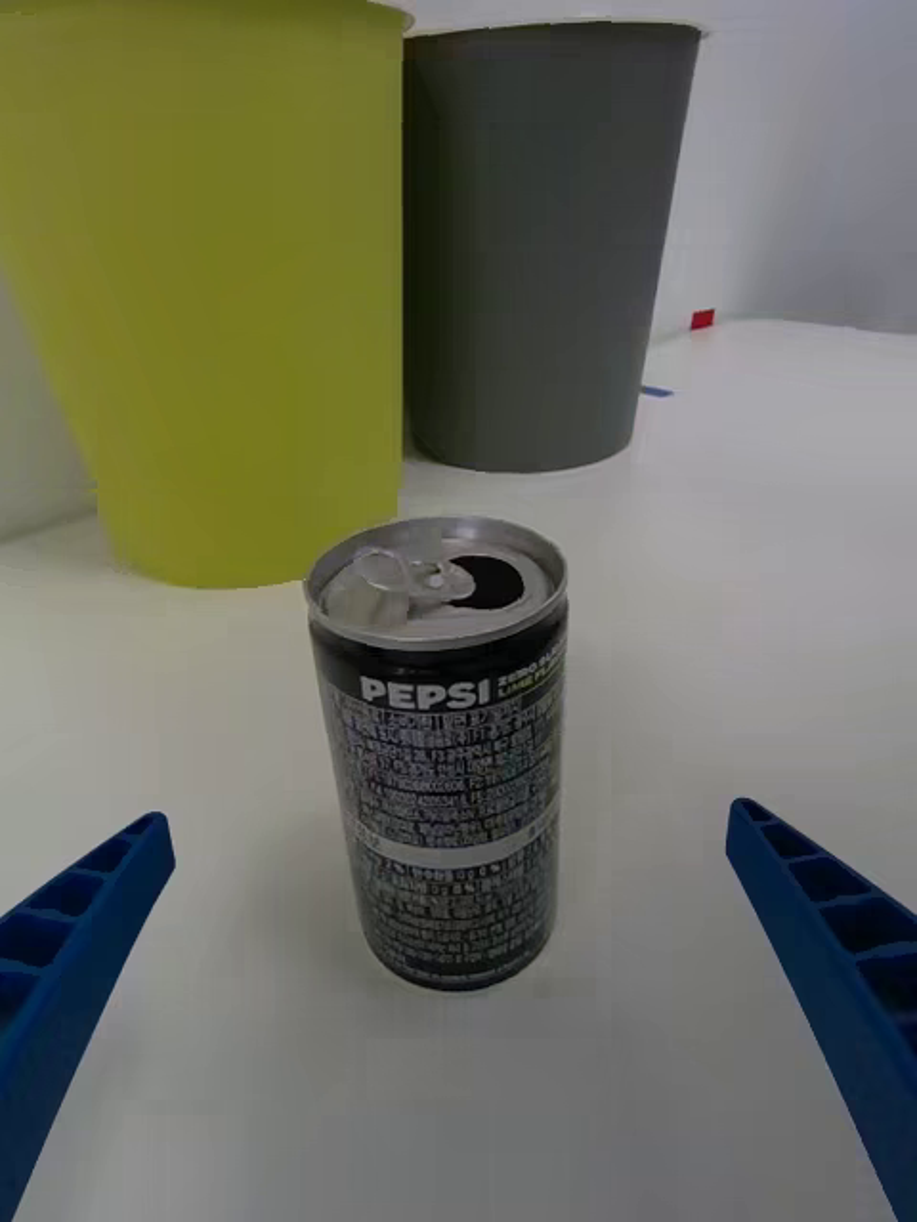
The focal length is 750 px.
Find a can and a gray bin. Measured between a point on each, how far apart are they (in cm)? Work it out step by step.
Can: at (440, 680), depth ~ 13.2 cm
Gray bin: at (535, 201), depth ~ 38.7 cm
Gap in the image plane ~ 23.1 cm
Depth gap = 38.7 - 13.2 = 25.5 cm
Straight-line distance = sqrt(gap in the image plane**2 + depth gap**2) = sqrt(23.1**2 + 25.5**2) = 34.4 cm
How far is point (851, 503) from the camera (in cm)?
41.4
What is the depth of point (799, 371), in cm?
65.2
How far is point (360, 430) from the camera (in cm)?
35.9
